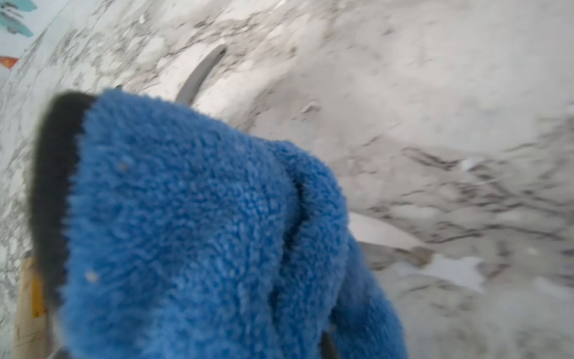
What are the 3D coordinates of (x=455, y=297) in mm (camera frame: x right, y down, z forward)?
(70, 46, 95)

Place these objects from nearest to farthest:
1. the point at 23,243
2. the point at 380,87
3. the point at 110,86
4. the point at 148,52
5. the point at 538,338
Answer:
the point at 538,338 → the point at 380,87 → the point at 148,52 → the point at 110,86 → the point at 23,243

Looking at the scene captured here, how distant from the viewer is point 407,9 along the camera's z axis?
12.1 centimetres

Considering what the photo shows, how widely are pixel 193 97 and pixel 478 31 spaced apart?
18.1 cm

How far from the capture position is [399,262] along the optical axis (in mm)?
106

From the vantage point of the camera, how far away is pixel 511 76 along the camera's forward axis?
0.322 ft

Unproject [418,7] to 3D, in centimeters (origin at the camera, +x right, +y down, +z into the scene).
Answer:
(6.7, -8.1, 11.8)

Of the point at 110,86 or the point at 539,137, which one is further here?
the point at 110,86

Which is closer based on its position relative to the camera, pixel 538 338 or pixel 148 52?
pixel 538 338

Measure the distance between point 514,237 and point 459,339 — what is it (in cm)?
4.4

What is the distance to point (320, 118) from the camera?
133 millimetres

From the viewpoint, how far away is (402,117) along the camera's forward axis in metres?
0.11

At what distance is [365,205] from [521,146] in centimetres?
6.4

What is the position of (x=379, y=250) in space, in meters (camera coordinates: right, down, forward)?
(0.044, 0.032, 0.110)

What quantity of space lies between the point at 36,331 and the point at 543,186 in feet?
1.39

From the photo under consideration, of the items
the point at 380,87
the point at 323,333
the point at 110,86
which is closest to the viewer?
the point at 323,333

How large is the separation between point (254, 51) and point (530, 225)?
172 millimetres

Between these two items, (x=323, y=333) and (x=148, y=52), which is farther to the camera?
(x=148, y=52)

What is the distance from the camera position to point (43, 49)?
37.5cm

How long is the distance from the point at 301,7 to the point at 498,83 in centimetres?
11.7

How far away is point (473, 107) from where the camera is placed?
0.335ft

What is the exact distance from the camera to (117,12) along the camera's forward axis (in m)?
0.27

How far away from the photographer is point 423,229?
10.3cm
